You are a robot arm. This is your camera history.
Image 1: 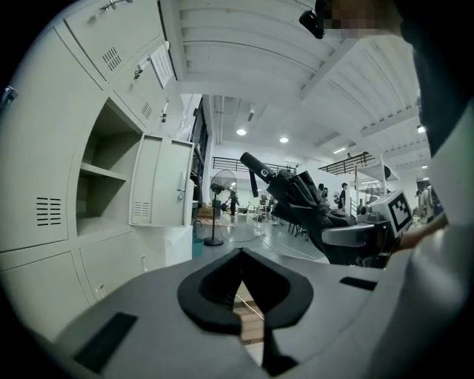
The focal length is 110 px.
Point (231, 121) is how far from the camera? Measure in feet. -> 17
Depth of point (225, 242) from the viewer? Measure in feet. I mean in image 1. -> 6
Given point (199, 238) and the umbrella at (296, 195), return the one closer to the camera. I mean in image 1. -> umbrella at (296, 195)
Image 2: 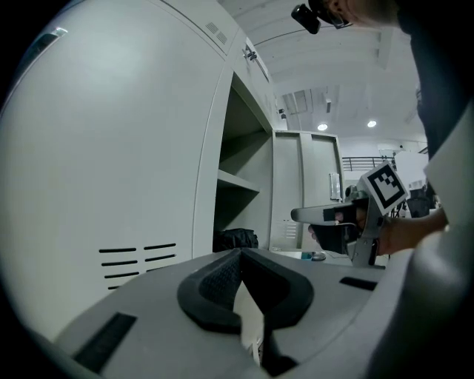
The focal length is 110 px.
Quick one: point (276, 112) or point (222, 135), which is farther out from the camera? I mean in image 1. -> point (222, 135)
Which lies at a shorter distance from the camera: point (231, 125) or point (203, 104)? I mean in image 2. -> point (203, 104)
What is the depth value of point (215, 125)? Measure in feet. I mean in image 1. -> 18
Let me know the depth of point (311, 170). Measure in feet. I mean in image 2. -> 1
